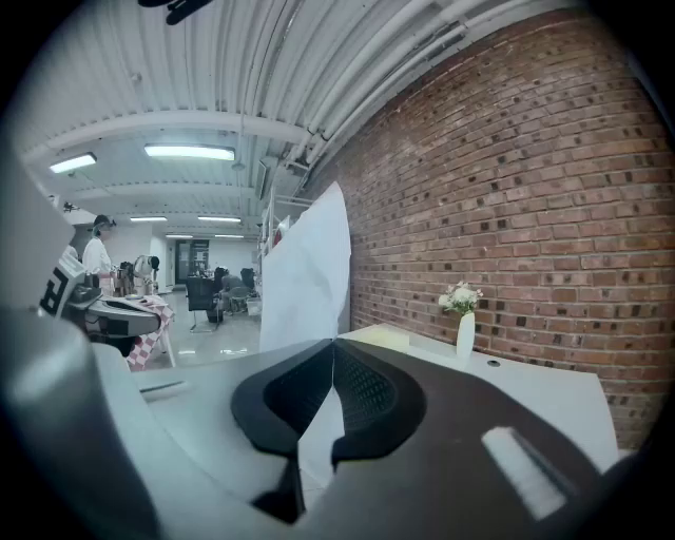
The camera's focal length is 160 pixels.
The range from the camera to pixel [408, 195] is 37.0in.
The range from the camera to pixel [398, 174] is 39.4in.
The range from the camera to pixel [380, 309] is 45.9in.
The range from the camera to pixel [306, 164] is 78.1in.
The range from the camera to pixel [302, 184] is 95.8in.
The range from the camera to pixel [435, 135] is 28.4in.
